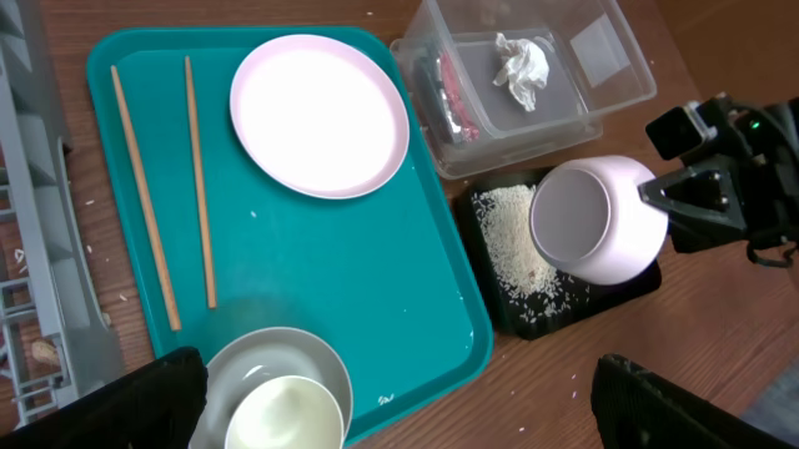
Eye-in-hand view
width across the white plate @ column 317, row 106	18.4 cm
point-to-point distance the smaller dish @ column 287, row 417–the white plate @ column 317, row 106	29.9 cm
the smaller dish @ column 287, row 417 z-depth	30.2 cm
